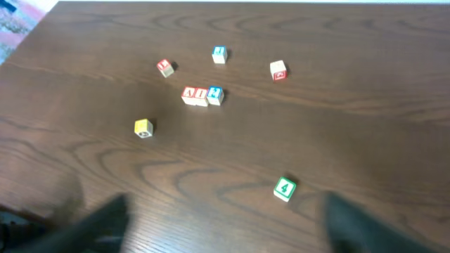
Input: Which horizontal direction does the block @ <143, 125> take toward the cube @ <285, 187> in this image, right or left?
Output: Right
Input: To get to the block @ <143, 125>, does the cube @ <285, 187> need to travel up or down in the frame?
Output: Up
Input: width of the cube @ <285, 187> less than 17 mm?
Output: Nope
